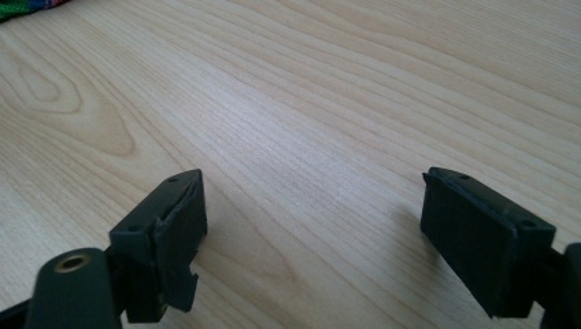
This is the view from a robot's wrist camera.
Operator: Of point x=29, y=274 and point x=267, y=76, which sits deeper in the scene? Answer in a sentence.
Robot: Given point x=29, y=274 and point x=267, y=76, the farther one from the lens is point x=267, y=76.
Operator: I want to know how far point x=284, y=150 is from the camera. I need it in centimetres. Answer in a sentence.
Robot: From the look of it, point x=284, y=150 is 12.6 cm from the camera.
Operator: Estimate depth: point x=85, y=188. I need it in centimetres. Tell me briefly.
Robot: The depth at point x=85, y=188 is 11.7 cm.
Operator: Estimate the distance from the camera to point x=500, y=50. I need it in centimetres. Tell me briefly.
Robot: Point x=500, y=50 is at a depth of 15.3 cm.
Operator: What distance separates point x=136, y=96 from the camera in centimetres? Answer in a sentence.
Robot: The estimated depth of point x=136, y=96 from the camera is 13.9 cm.
Operator: Let me know the depth of point x=506, y=169. I need it in centimetres. Answer in a sentence.
Robot: Seen from the camera, point x=506, y=169 lies at a depth of 12.2 cm.
